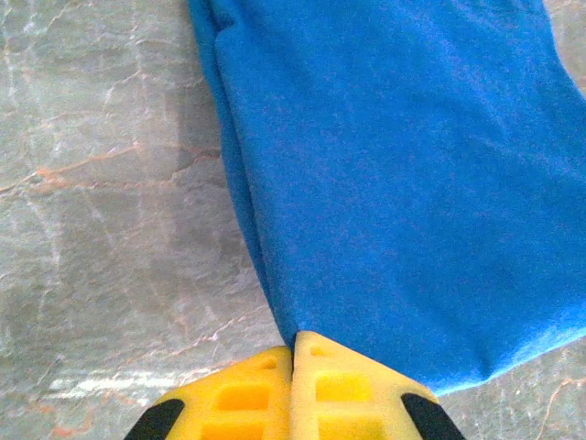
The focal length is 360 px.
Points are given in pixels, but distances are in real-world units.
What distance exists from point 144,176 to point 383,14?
0.153 metres

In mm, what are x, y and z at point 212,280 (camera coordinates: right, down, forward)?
(-36, 28, 170)

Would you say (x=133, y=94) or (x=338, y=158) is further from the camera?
(x=338, y=158)

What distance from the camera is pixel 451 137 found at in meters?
0.210

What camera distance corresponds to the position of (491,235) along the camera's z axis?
198mm

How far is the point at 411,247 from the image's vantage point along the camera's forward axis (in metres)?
0.185

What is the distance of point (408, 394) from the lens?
0.062 metres

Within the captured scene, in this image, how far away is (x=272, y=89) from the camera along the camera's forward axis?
0.550ft

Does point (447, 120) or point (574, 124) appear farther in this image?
point (574, 124)

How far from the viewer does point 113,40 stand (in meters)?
0.148

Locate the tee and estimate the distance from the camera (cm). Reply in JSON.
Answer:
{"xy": [394, 183], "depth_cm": 19.2}

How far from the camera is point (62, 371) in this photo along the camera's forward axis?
143 millimetres

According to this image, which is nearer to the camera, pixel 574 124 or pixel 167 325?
pixel 167 325

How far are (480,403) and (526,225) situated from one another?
5.76 inches

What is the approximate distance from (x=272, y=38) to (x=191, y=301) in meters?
0.129

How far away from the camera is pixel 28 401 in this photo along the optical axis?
13.8cm

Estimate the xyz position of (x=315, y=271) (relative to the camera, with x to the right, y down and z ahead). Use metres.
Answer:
(0.012, 0.023, 0.160)

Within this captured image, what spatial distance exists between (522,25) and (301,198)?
223 millimetres
